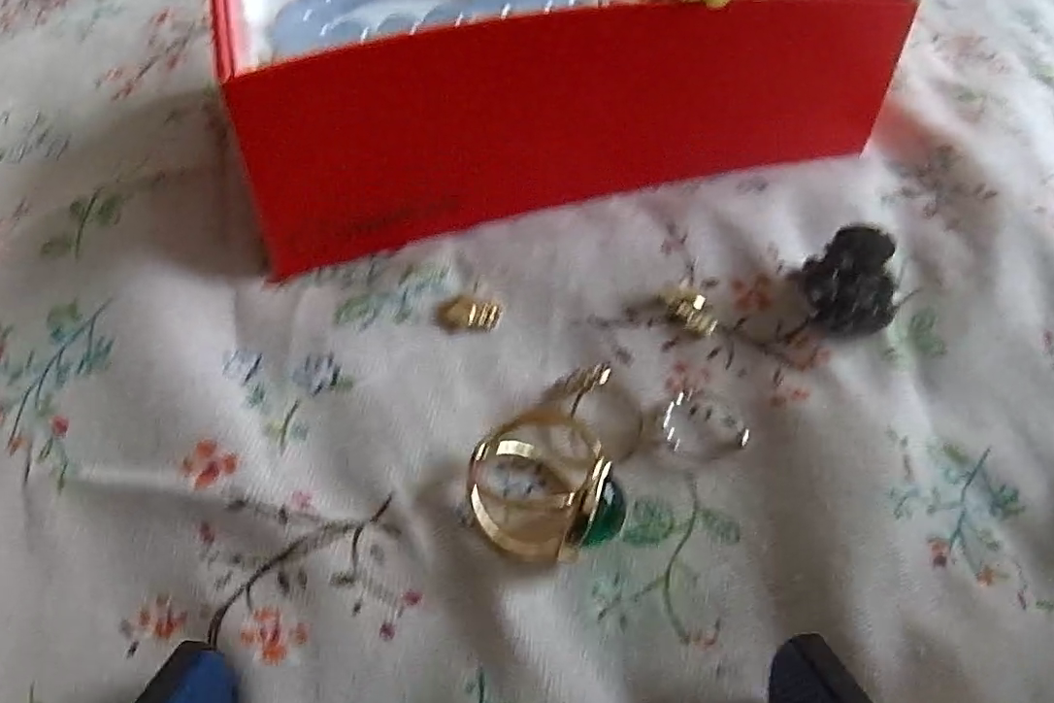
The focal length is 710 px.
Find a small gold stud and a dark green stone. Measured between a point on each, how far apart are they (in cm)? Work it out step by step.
Small gold stud: at (464, 310), depth ≈ 15.8 cm
Dark green stone: at (609, 512), depth ≈ 13.3 cm
Gap across the image ≈ 5.2 cm
Depth gap = 15.8 - 13.3 = 2.5 cm
Straight-line distance = √(gap across the image² + depth gap²) = √(5.2² + 2.5²) = 5.8 cm
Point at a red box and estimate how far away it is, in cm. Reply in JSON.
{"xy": [383, 144], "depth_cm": 14.1}
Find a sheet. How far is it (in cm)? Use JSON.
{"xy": [38, 437], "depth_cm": 13.5}
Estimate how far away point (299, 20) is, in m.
0.157
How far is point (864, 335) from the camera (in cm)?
15.6
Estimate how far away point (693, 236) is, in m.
0.169
